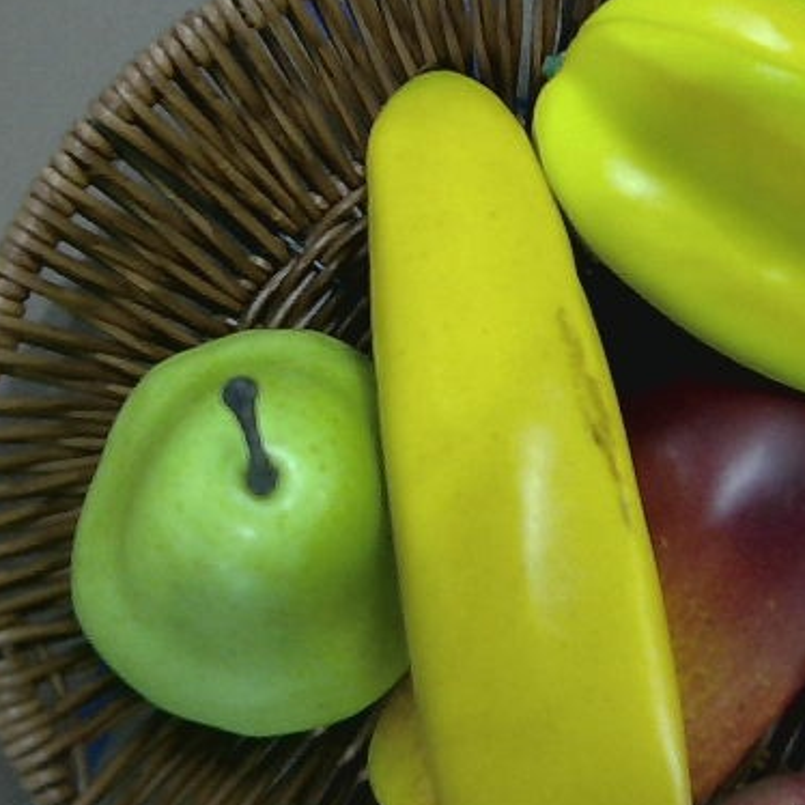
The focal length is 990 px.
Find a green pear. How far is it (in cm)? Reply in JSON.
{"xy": [233, 549], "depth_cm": 15.6}
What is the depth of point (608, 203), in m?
0.177
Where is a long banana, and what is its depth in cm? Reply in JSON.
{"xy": [539, 646], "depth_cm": 14.0}
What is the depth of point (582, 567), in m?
0.143
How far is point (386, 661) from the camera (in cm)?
17.4
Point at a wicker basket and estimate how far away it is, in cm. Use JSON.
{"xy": [194, 212], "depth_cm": 21.8}
